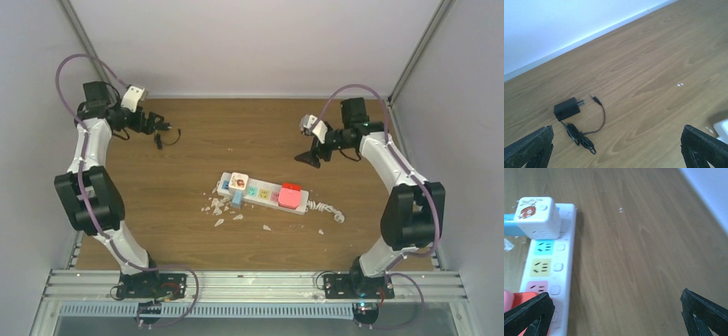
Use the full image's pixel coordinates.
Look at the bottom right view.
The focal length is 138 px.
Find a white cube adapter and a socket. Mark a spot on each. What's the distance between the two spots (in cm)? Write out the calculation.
White cube adapter: pixel (537, 217), depth ≈ 22.0 cm
Socket: pixel (549, 273), depth ≈ 24.5 cm
Difference across the image ≈ 9.5 cm
Depth difference = 24.5 − 22.0 = 2.5 cm
Total distance = √(difference across the image² + depth difference²) = √(9.5² + 2.5²) = 9.8 cm
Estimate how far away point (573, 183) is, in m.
0.39
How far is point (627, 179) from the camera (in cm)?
42.0
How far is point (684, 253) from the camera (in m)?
0.33
